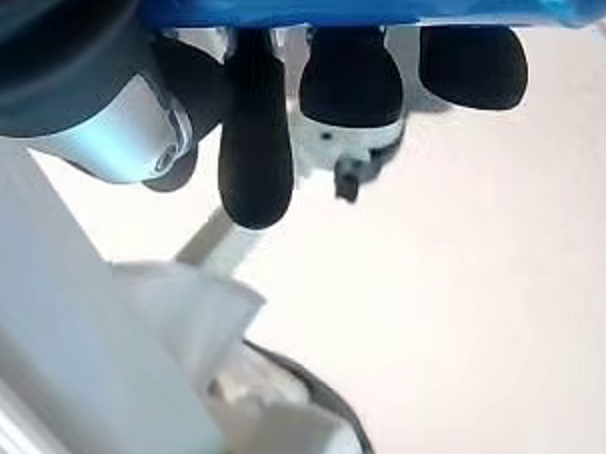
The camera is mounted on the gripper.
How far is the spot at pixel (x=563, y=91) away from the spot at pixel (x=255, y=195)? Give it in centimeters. approximately 52.9 cm
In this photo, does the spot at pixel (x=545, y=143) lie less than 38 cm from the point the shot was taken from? no
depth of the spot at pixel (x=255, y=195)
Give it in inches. approximately 5.3 in
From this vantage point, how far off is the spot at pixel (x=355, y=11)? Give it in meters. approximately 0.078 m
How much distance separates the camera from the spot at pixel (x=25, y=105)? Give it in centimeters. approximately 7.0 cm
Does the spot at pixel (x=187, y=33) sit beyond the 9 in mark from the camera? no
